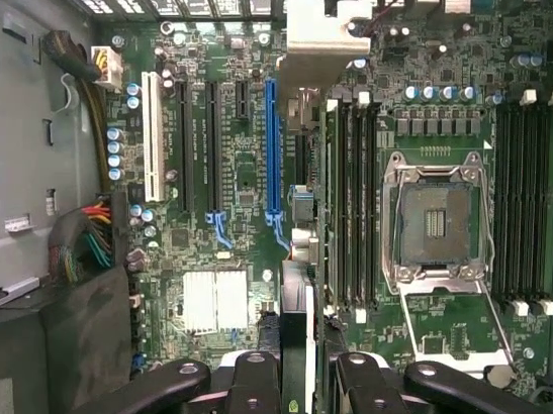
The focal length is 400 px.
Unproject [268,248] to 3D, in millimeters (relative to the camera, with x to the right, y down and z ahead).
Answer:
(-6, 30, 285)

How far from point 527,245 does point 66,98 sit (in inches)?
12.76

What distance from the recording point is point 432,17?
0.27 metres

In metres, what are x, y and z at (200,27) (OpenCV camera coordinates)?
(-0.052, -0.124, 0.273)

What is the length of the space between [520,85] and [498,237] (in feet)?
0.36

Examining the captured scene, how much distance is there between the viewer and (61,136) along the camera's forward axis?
9.16 inches

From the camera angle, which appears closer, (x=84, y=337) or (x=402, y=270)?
(x=84, y=337)

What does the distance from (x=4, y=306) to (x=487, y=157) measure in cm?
30.3

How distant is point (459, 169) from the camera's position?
0.918ft

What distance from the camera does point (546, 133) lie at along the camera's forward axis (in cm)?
27.8

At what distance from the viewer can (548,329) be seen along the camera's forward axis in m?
0.29

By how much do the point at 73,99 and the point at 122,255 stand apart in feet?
0.34

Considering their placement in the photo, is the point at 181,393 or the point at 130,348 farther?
the point at 130,348

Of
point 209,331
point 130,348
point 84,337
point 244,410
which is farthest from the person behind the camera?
point 209,331

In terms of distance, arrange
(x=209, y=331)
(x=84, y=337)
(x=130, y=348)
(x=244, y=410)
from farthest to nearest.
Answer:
(x=209, y=331), (x=130, y=348), (x=84, y=337), (x=244, y=410)

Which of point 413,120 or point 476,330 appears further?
point 476,330

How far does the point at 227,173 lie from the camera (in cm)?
28.1

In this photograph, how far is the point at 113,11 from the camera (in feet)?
0.84

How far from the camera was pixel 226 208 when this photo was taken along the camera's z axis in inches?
11.13

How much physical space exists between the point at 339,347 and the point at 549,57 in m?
0.28

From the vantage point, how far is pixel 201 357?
11.45 inches

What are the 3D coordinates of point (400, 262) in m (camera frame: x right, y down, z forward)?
(0.089, 0.040, 0.285)

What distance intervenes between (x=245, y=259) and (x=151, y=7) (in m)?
0.18
